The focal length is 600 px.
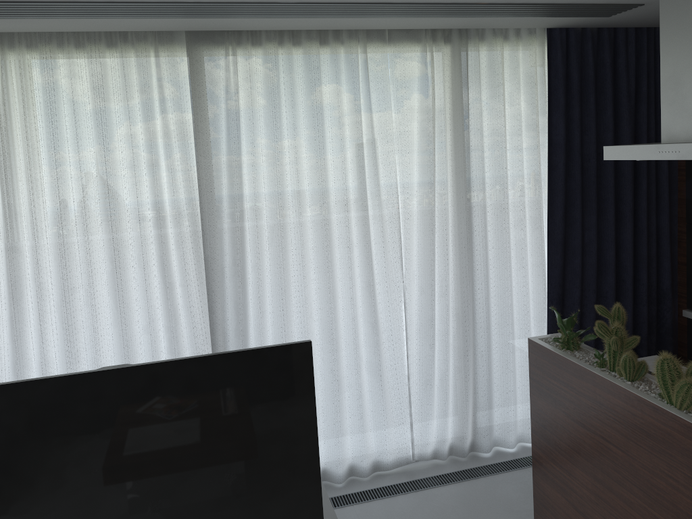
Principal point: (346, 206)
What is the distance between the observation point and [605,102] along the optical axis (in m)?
3.65

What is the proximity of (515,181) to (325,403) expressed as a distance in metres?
1.73

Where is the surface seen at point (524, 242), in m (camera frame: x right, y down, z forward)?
(1.08, 0.22, 3.63)

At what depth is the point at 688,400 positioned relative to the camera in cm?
198

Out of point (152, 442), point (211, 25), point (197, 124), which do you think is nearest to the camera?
point (152, 442)

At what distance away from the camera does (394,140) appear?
339 centimetres

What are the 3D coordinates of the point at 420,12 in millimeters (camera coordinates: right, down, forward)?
(359, -931, 2868)

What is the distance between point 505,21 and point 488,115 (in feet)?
1.87

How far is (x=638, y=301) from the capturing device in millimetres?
3822

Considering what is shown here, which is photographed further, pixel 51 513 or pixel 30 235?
pixel 30 235

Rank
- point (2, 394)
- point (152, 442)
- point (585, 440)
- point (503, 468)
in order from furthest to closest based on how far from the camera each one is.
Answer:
1. point (503, 468)
2. point (585, 440)
3. point (152, 442)
4. point (2, 394)

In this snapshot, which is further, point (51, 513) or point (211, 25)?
point (211, 25)

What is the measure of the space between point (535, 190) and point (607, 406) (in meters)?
1.56

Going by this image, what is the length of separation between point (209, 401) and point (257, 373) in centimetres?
17

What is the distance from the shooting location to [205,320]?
3.21m

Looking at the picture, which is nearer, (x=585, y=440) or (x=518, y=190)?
(x=585, y=440)

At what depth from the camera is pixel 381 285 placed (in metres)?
3.45

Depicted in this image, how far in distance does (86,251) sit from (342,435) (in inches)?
68.3

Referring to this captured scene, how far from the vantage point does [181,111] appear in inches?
122

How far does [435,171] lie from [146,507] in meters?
2.30

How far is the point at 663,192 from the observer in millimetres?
3807

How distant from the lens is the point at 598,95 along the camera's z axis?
368cm

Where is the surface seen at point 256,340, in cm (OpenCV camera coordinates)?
(-49, 74, 327)
